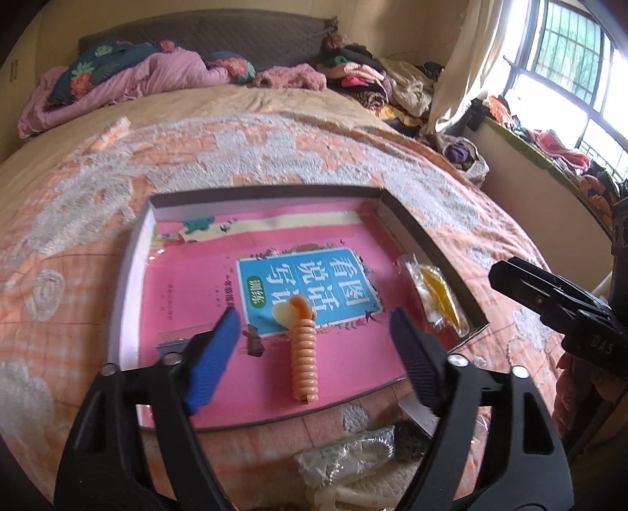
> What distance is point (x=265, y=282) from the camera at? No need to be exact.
Around 21 centimeters.
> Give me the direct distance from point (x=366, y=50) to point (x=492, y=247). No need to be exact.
That's roughly 190 centimeters.
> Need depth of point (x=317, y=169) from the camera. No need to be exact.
It's about 41 centimeters away.
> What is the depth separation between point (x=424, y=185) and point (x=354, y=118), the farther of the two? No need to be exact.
by 32 centimeters
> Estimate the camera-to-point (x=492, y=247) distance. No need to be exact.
Point (x=492, y=247) sits about 34 centimeters away.
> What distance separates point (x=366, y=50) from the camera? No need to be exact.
About 140 centimeters from the camera.
